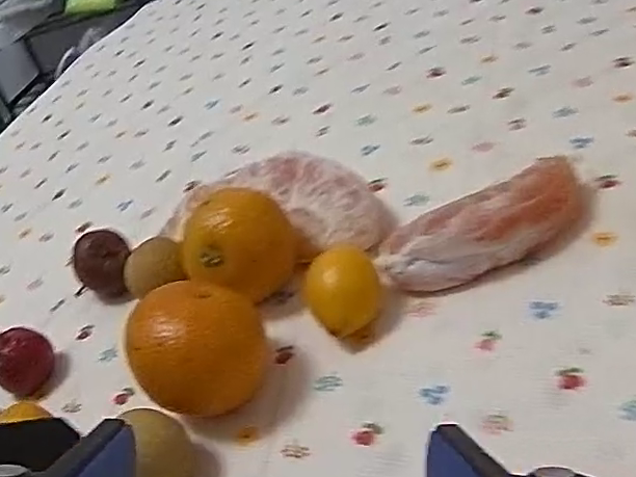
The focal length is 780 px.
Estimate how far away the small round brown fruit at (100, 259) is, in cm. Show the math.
True size ≈ 2.5 cm
Endpoints: (98, 293), (102, 228)
Apparent size = √((102 - 98)² + (293 - 228)²) = 65 px
Distance = focal length × true size / apparent size = 780 × 2.5 / 65 = 30.0 cm
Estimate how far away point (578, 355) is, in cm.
20.0
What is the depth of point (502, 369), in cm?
20.7
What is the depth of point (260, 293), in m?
0.254
